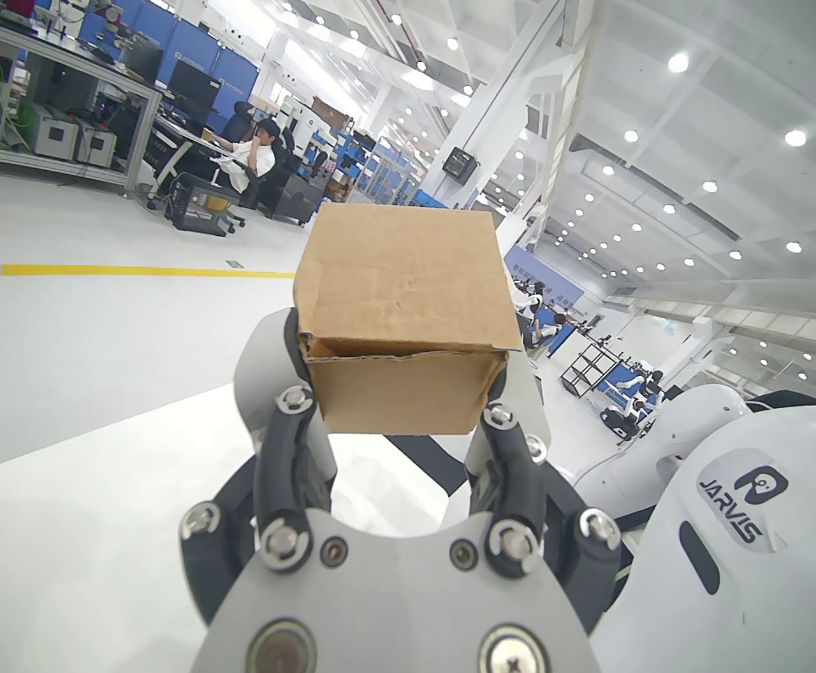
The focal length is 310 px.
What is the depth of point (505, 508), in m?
0.068
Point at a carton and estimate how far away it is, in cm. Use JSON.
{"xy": [401, 305], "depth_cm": 10.3}
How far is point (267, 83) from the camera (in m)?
6.026
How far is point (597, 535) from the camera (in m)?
0.070
